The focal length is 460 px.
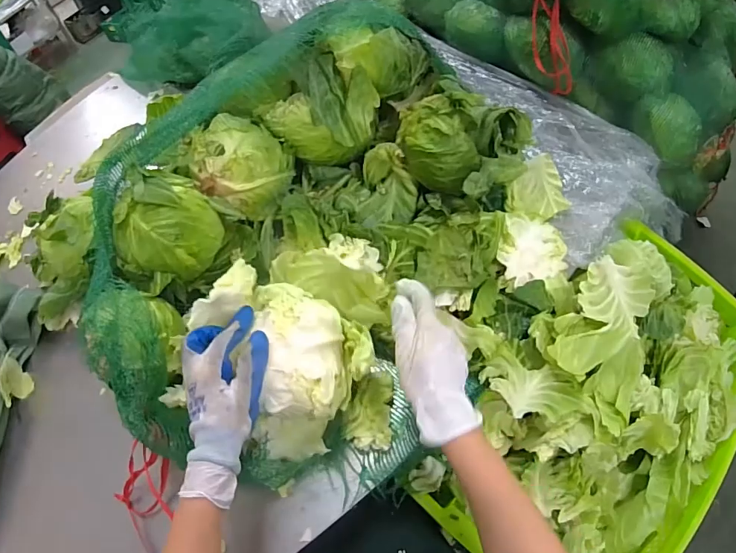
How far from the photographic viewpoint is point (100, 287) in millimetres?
495

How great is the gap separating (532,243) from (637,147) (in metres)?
0.32

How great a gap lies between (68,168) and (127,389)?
770 mm

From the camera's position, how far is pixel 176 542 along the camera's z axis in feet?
1.09

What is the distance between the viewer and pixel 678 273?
67.1 centimetres

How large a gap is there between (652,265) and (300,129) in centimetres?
56.7

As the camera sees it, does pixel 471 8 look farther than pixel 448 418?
Yes

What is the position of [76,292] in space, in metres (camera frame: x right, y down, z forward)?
(-0.418, 0.017, 0.565)

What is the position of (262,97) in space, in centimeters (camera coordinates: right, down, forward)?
(-15.8, -28.8, 67.8)

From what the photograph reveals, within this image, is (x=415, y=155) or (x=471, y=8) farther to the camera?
(x=471, y=8)

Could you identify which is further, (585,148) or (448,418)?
(585,148)

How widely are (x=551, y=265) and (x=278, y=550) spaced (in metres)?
0.50

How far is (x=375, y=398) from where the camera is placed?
517mm

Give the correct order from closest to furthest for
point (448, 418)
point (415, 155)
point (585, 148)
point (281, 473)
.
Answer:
point (448, 418), point (281, 473), point (415, 155), point (585, 148)

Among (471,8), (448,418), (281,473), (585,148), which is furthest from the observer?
(471,8)

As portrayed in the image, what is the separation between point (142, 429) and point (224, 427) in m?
0.11

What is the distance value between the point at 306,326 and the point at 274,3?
1124 millimetres

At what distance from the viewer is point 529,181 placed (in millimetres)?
648

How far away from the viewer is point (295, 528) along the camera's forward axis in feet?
1.51

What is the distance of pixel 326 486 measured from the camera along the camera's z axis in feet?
1.58

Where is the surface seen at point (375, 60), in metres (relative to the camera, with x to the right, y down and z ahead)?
(0.020, -0.286, 0.560)

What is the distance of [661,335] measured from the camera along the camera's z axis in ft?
1.71

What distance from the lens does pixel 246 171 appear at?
616mm
